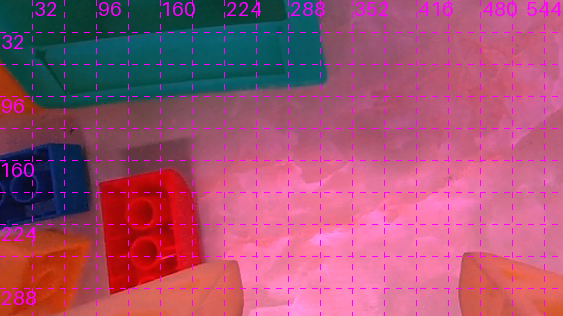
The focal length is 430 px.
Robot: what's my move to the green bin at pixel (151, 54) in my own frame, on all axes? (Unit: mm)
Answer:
Using the gripper's own axes, the move from the fingertips to the green bin at pixel (151, 54) is 74 mm to the left, 23 mm up and 86 mm forward.
